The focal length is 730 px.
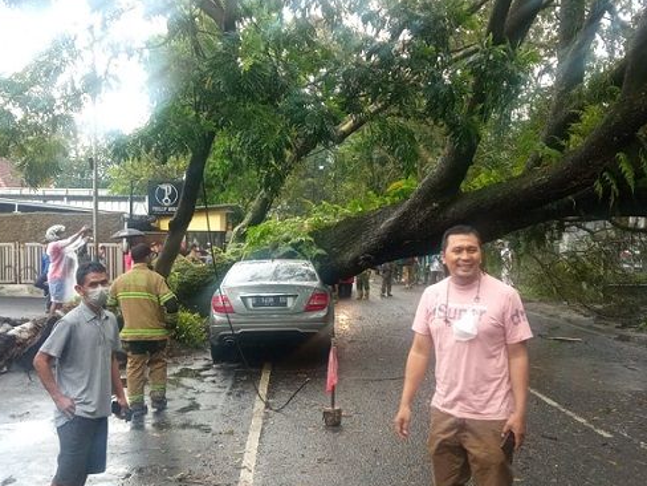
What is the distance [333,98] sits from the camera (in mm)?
8845

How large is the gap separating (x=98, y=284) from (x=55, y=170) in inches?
428

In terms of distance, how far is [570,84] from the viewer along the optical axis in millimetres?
10947

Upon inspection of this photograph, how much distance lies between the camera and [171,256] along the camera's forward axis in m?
11.5

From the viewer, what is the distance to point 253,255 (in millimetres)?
14179

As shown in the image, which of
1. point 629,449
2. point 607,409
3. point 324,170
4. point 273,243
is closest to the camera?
point 629,449

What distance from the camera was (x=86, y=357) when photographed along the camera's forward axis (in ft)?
14.1

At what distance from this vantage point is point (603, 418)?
293 inches

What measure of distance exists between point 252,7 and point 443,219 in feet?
13.9

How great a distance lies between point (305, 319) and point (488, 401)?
21.5ft

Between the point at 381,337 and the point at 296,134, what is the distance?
5.86 m

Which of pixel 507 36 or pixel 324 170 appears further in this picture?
pixel 324 170

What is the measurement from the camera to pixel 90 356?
4.30 m

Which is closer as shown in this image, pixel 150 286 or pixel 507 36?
pixel 150 286

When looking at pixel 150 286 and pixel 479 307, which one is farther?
pixel 150 286

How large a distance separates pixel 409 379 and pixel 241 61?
15.7ft

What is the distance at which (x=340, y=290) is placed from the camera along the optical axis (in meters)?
23.2

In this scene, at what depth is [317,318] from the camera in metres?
10.2

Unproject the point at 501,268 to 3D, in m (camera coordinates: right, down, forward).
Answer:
(4.13, 0.60, 17.06)

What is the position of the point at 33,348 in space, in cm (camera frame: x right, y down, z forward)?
(-379, 138, 954)

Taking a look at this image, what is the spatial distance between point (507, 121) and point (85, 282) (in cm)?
811

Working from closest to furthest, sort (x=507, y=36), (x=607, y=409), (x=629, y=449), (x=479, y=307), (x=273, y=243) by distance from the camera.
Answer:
(x=479, y=307), (x=629, y=449), (x=607, y=409), (x=507, y=36), (x=273, y=243)

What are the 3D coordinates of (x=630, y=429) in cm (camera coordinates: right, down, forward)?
(294, 179, 705)
